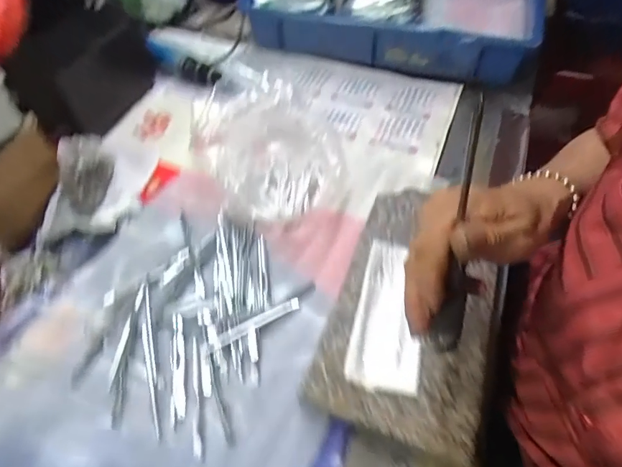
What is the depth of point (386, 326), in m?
0.350
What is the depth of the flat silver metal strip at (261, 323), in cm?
38.6
